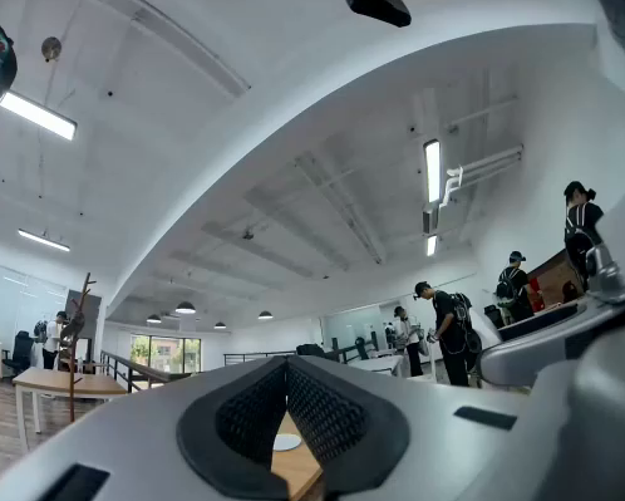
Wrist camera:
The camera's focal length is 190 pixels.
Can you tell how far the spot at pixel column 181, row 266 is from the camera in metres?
approximately 4.62 m
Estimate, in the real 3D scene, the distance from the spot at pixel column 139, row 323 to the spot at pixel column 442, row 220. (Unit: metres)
approximately 10.14 m
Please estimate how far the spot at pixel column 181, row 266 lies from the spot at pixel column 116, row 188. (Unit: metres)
approximately 2.87 m
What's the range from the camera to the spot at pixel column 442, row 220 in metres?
approximately 4.35 m
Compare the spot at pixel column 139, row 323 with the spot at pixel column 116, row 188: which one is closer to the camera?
the spot at pixel column 116, row 188
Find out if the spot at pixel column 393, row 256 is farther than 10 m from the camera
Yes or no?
no
